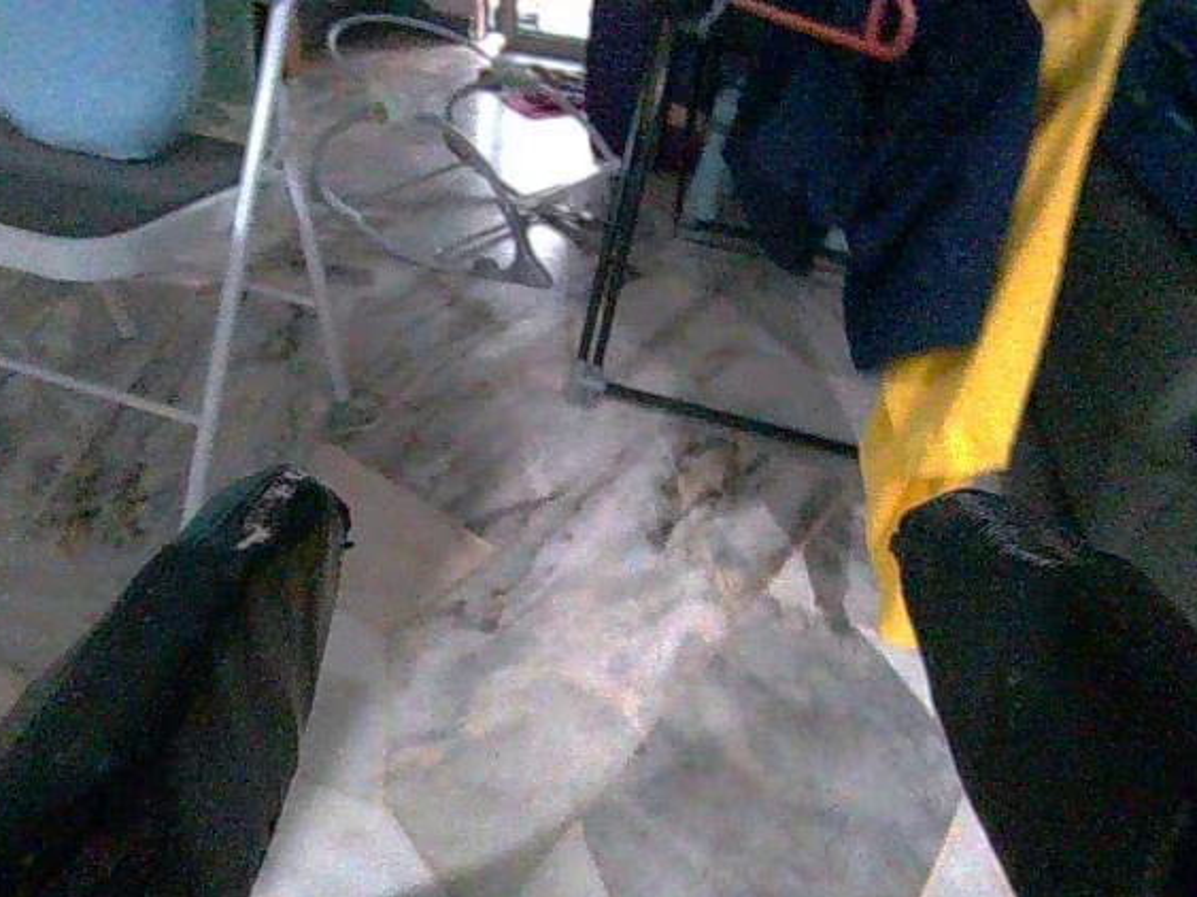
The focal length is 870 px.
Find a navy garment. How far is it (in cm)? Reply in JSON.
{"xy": [900, 154], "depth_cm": 63.7}
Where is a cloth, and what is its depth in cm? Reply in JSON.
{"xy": [92, 75], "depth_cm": 83.2}
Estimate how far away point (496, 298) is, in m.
1.447
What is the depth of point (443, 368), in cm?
128.3
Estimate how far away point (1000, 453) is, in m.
0.626
